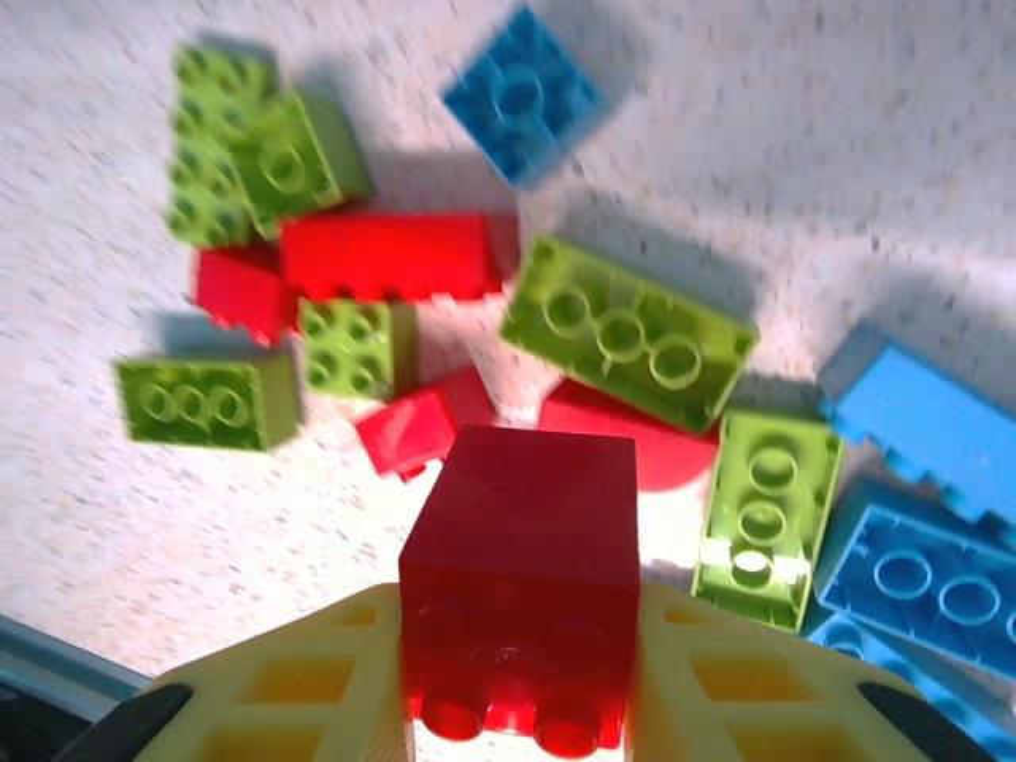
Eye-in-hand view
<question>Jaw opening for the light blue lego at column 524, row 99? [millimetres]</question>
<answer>About 31 millimetres across.</answer>
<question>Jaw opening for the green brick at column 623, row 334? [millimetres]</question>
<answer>About 32 millimetres across.</answer>
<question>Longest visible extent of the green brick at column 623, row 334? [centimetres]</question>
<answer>It comes to about 6.3 centimetres.</answer>
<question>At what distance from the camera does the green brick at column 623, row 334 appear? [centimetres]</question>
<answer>Depth: 16.9 centimetres.</answer>
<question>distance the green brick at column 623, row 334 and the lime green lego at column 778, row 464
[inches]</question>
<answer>Close to 2.3 inches.</answer>
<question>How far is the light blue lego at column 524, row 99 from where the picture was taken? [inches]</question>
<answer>It's 6.3 inches away.</answer>
